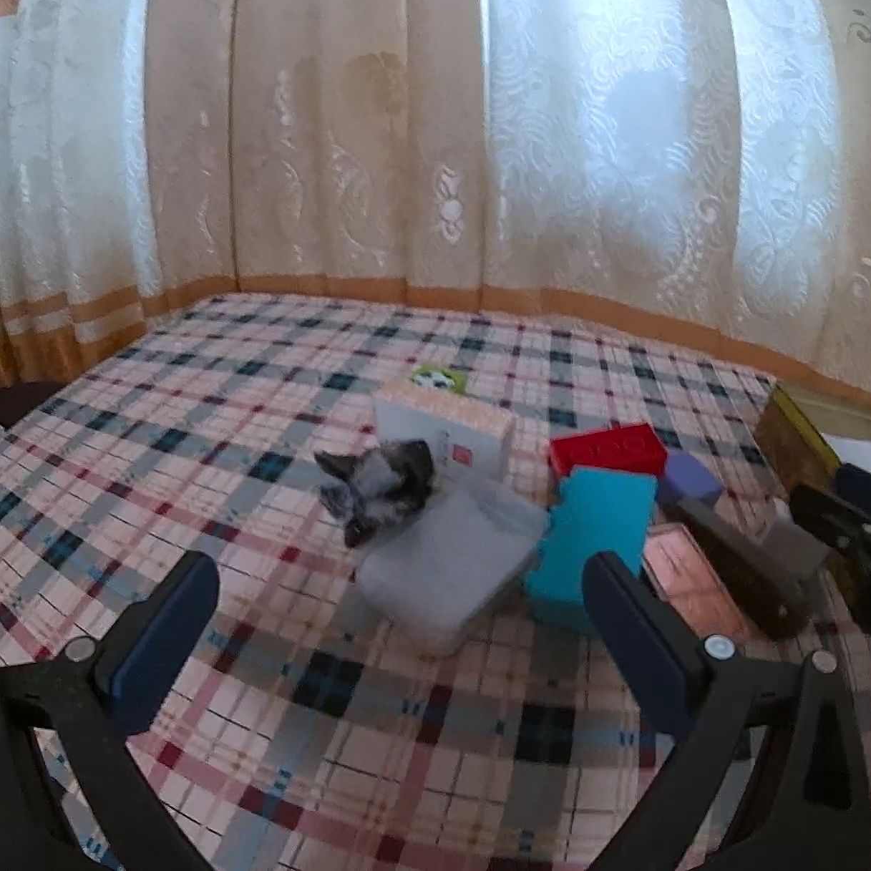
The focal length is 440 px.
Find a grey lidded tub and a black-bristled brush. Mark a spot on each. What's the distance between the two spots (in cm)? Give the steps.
Grey lidded tub: at (456, 569), depth ≈ 16.7 cm
Black-bristled brush: at (378, 486), depth ≈ 16.9 cm
Gap in the image plane ≈ 4.5 cm
Depth gap = 16.9 - 16.7 = 0.2 cm
Distance = √(gap in the image plane² + depth gap²) = √(4.5² + 0.2²) = 4.5 cm
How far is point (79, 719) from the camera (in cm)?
4.2
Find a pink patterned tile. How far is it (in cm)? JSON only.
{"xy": [691, 578], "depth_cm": 15.8}
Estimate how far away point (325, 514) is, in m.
0.22
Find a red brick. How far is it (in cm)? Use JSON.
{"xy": [607, 447], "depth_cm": 23.0}
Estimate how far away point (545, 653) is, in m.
0.15
